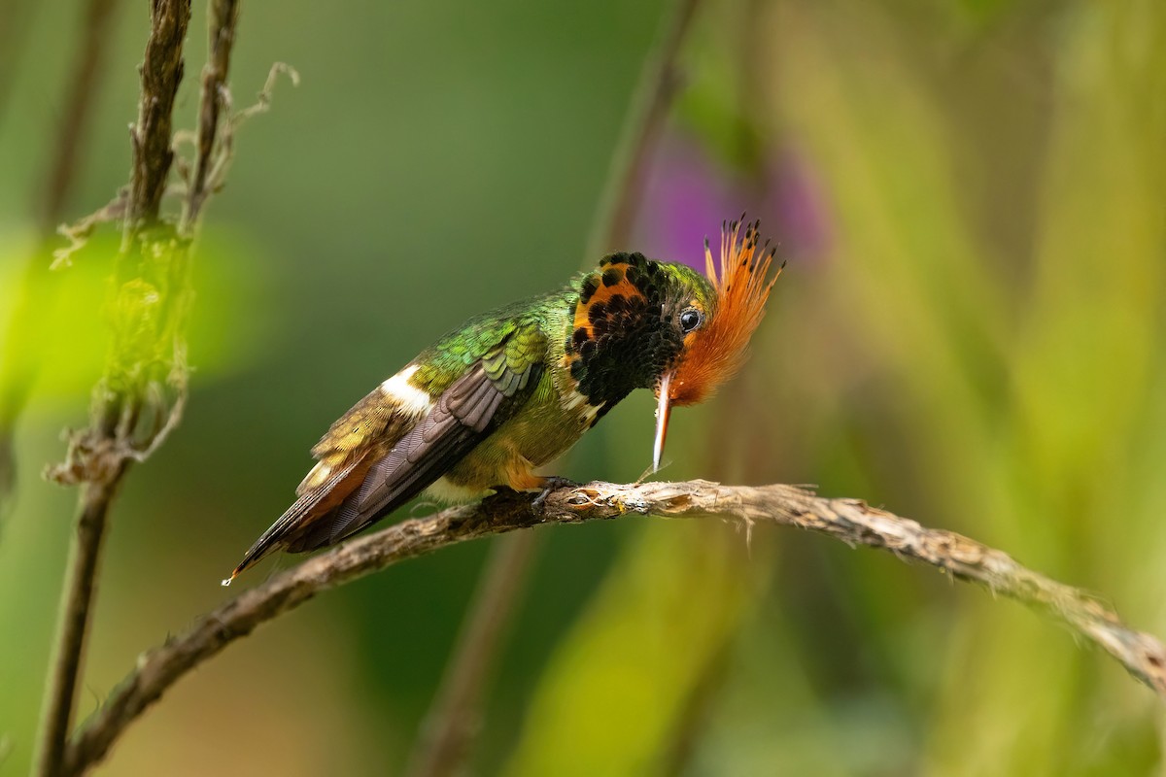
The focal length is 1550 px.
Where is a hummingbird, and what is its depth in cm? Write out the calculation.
Location: (531, 389)
Endpoints: (227, 580), (782, 268)
Span in the image = sqrt((782 - 227)^2 + (580 - 268)^2) = 637 px
Physical span ≈ 6.3 cm
Depth = focal length * physical span / span in the image = 1550 * 6.3 / 637 = 15.3 cm
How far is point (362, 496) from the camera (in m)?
0.143
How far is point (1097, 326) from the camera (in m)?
0.222
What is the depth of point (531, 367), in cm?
15.8
